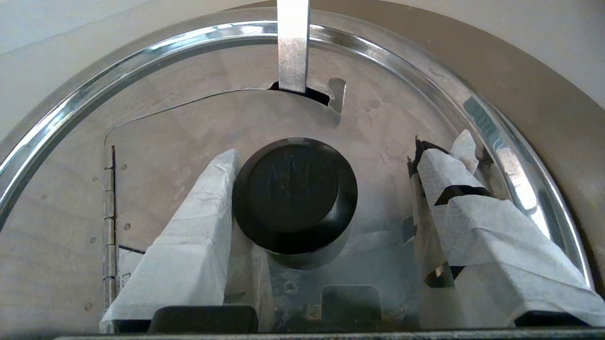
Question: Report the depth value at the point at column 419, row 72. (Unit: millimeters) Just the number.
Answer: 103

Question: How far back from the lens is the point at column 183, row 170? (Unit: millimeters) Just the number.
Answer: 108

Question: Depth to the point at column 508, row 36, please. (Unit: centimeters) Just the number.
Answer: 14.6

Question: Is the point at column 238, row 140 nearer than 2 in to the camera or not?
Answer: No.

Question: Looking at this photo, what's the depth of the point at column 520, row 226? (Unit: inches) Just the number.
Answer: 2.4

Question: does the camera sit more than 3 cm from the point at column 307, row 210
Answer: Yes.

